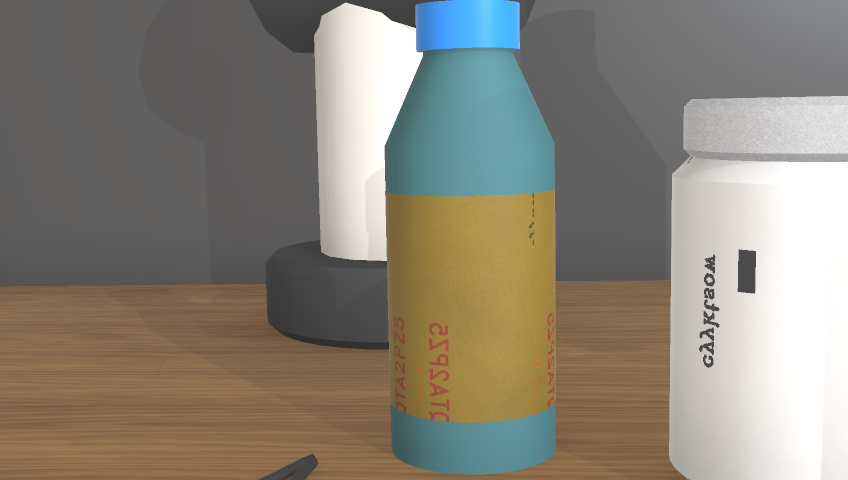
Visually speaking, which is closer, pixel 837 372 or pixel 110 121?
pixel 837 372

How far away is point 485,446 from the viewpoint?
296 mm

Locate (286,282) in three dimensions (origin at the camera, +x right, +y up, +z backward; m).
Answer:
(-0.061, -0.019, -0.468)

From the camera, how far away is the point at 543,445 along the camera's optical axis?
0.306m

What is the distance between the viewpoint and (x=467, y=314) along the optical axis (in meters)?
0.291

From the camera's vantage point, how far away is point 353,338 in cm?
45.0

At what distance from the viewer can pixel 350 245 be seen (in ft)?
1.559

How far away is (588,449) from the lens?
316 millimetres

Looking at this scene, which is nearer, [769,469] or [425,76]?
[769,469]

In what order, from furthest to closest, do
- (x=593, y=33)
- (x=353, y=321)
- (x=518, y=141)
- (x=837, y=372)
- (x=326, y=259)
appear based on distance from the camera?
1. (x=593, y=33)
2. (x=326, y=259)
3. (x=353, y=321)
4. (x=518, y=141)
5. (x=837, y=372)

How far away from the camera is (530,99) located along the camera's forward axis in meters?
0.300

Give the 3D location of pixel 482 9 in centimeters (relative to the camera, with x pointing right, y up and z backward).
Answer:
(1.6, 6.3, -29.1)

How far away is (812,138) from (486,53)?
0.306 feet

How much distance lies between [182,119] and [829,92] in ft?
1.214

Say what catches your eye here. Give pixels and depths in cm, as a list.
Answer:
- bottle [471,251]: 28.9 cm

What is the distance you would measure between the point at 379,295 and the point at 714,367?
0.205m

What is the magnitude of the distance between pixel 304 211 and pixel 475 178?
1.130 feet

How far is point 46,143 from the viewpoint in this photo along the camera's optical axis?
0.624 m
